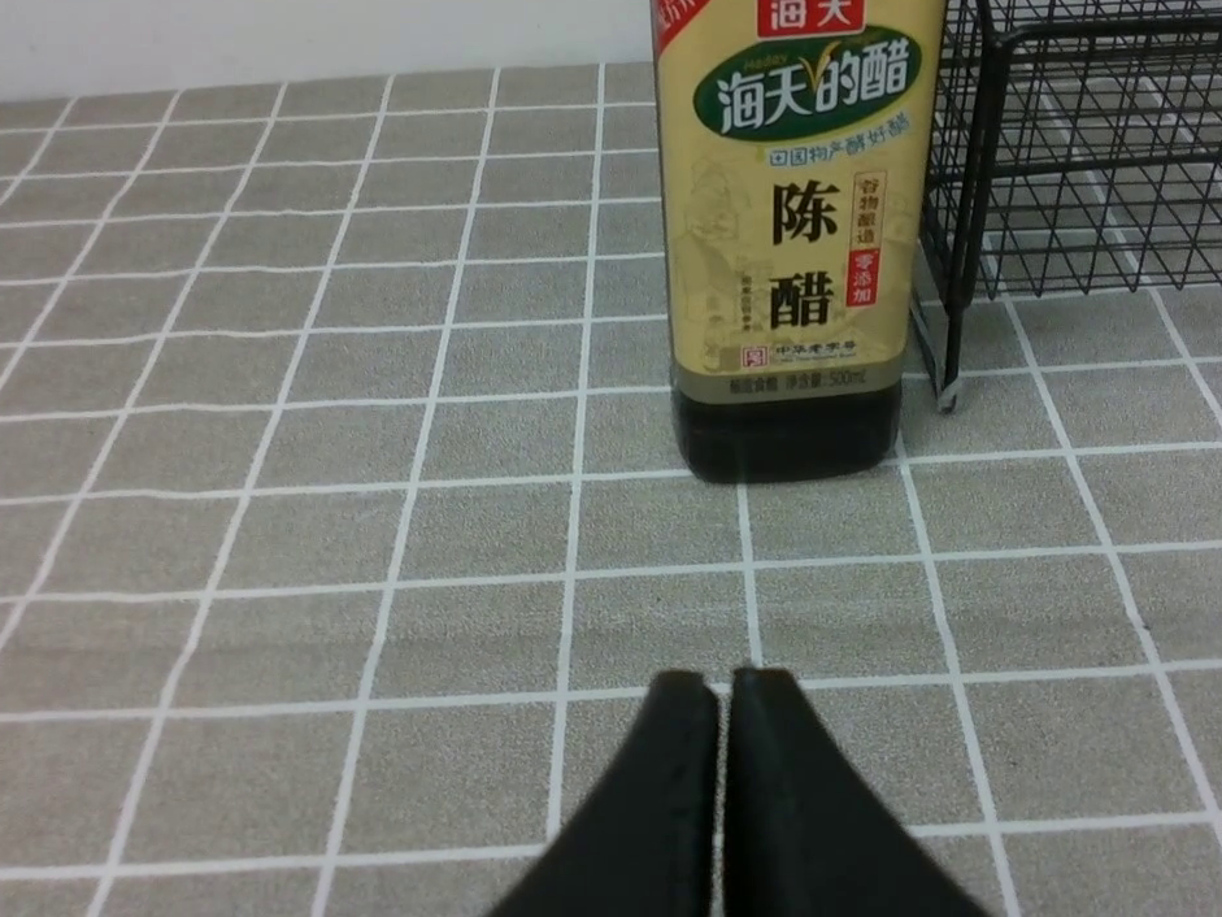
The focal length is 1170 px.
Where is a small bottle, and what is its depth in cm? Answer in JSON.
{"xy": [798, 61], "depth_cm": 24.8}
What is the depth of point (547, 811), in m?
0.262
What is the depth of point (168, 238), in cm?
44.6
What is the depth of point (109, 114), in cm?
52.3
